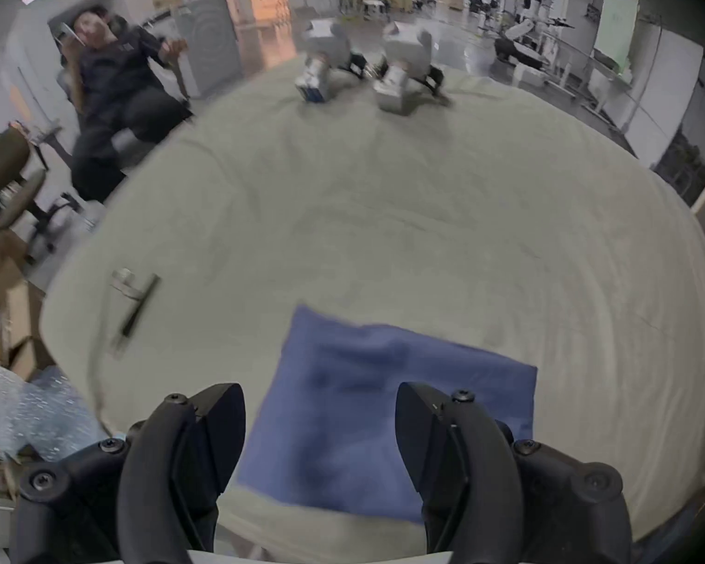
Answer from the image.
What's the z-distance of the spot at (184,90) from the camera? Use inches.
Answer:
approximately 27.7 inches
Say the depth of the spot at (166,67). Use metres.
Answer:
approximately 1.254 metres
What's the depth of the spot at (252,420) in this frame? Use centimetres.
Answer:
approximately 20.4 centimetres
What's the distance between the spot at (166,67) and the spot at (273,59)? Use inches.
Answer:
approximately 50.1 inches
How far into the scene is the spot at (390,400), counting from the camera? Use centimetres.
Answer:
approximately 21.6 centimetres
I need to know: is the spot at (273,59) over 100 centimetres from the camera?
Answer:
yes
